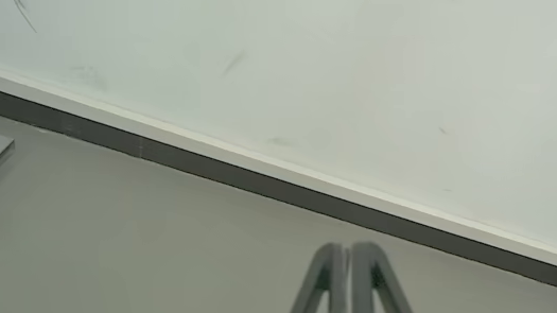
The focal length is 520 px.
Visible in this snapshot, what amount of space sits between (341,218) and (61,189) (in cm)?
38.6

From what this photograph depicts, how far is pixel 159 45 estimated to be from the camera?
68.2 centimetres

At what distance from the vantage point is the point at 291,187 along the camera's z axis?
0.762 metres

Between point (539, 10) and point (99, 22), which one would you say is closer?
point (539, 10)

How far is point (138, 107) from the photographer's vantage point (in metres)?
0.740

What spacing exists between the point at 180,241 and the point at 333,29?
0.328 m

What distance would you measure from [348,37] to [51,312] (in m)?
0.453

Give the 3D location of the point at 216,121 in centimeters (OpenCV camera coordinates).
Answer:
(-8.1, -4.6, 73.1)

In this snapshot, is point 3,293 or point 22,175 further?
point 22,175

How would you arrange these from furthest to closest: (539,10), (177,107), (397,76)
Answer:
(177,107), (397,76), (539,10)

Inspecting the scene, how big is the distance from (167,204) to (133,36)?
219 mm

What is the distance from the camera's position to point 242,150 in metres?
0.744

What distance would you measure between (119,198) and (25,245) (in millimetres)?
129

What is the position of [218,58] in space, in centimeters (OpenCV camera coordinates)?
(-7.2, -12.0, 67.6)

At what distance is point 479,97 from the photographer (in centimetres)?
63.3

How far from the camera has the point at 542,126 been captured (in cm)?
63.9

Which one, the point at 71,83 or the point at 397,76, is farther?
the point at 71,83

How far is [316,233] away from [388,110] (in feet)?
0.680

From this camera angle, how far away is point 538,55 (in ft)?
1.936

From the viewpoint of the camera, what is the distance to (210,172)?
77.4cm

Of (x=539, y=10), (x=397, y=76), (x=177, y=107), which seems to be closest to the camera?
(x=539, y=10)

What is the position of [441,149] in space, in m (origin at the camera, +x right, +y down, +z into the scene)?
(0.222, -0.011, 0.686)

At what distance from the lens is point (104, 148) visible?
0.779 metres
